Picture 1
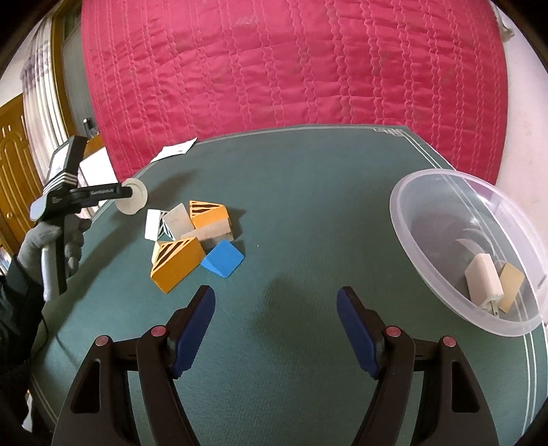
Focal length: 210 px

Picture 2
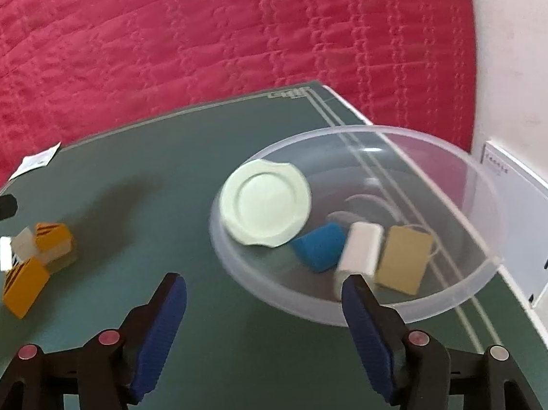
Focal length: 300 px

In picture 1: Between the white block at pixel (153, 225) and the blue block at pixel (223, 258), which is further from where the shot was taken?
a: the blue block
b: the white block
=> b
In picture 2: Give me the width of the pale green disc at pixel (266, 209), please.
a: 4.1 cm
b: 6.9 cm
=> b
